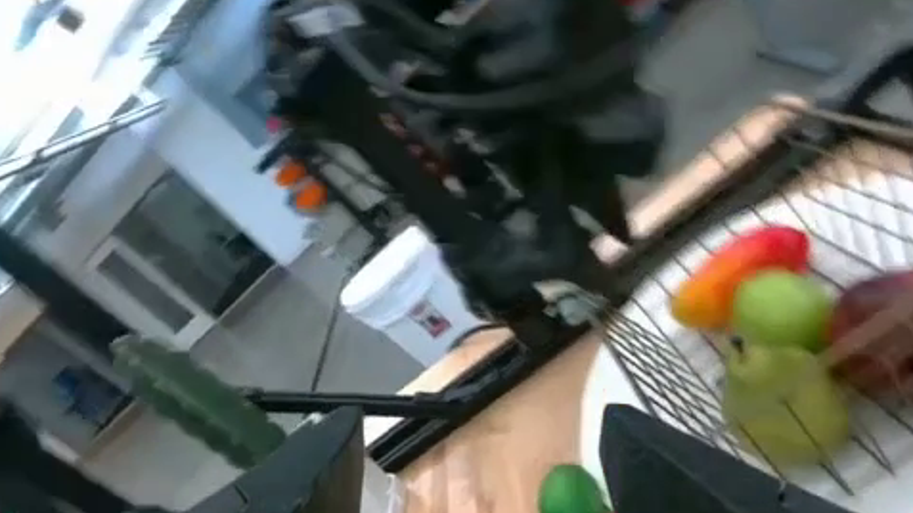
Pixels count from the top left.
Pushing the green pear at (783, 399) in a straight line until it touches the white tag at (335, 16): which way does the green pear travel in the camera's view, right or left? Left.
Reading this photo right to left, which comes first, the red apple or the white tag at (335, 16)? The red apple.
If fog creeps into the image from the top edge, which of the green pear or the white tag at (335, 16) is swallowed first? The white tag.
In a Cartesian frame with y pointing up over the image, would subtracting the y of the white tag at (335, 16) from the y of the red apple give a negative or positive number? Negative.
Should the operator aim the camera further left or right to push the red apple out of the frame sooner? Left.
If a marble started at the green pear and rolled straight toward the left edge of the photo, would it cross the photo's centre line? Yes.
